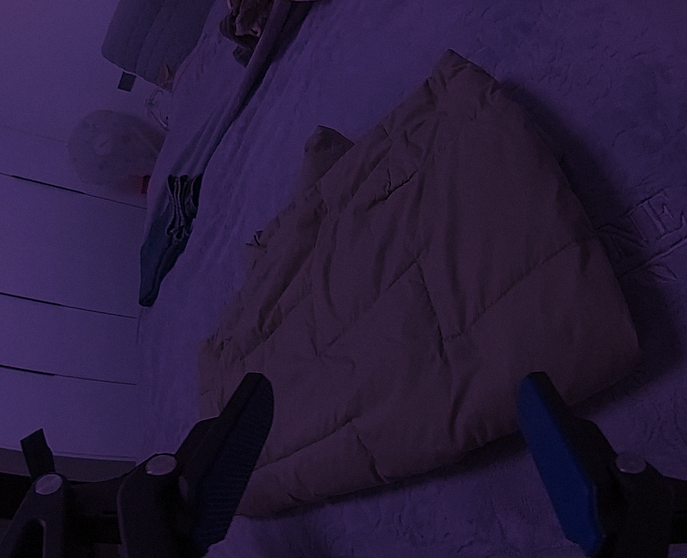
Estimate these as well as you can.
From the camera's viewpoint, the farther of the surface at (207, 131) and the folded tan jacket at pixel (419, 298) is the surface at (207, 131).
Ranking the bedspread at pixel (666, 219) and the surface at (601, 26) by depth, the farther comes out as the surface at (601, 26).
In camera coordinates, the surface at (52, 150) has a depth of two hundred thirteen centimetres.
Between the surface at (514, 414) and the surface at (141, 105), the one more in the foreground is the surface at (514, 414).
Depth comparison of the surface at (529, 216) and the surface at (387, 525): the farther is the surface at (387, 525).
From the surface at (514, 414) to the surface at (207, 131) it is one hundred six centimetres.
